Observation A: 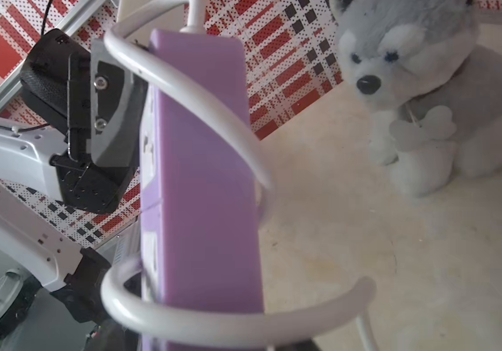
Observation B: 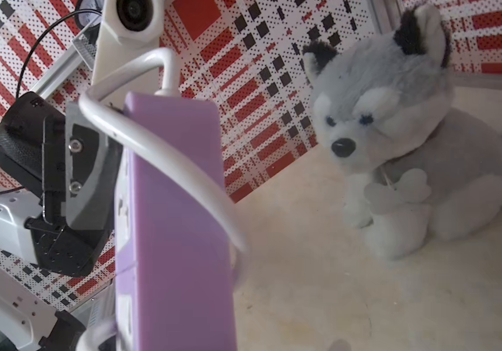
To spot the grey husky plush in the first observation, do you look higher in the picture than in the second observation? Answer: Yes.
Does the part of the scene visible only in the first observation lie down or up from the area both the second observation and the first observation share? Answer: Down.
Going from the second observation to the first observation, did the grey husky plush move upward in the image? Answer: Yes.
